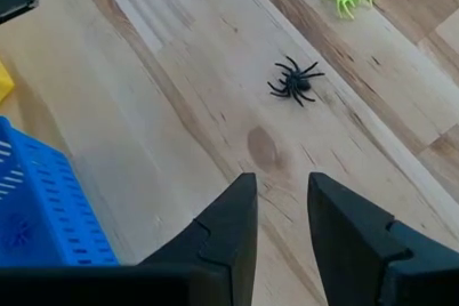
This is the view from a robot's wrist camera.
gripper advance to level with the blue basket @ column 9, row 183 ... 0.14m
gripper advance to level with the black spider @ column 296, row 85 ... 0.13m
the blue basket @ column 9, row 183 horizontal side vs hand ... Left
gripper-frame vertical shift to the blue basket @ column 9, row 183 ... Down: 0.08m
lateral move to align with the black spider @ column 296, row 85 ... Right: 0.02m
